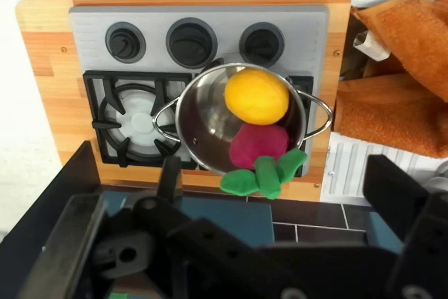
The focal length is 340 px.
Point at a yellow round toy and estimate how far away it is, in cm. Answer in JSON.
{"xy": [255, 93], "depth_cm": 31.0}
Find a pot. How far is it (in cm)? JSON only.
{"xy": [208, 126], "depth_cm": 38.7}
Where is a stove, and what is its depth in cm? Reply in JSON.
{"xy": [147, 46], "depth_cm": 38.2}
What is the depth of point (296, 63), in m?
0.37
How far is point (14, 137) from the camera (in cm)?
134.2
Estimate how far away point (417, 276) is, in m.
0.08
